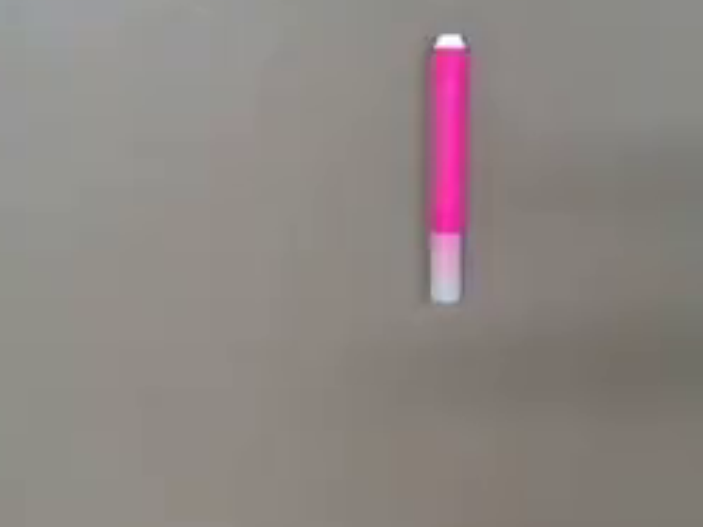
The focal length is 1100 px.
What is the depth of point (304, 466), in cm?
59.5
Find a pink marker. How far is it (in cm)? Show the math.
Location: (449, 69)
Endpoints: (446, 304), (451, 35)
Span in the image = sqrt((451 - 446)**2 + (304 - 35)**2) = 269 px
Actual span ~ 13.3 cm
Depth = focal length * actual span / span in the image = 1100 * 13.3 / 269 = 54.4 cm
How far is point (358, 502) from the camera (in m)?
0.600
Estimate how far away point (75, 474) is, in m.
0.597
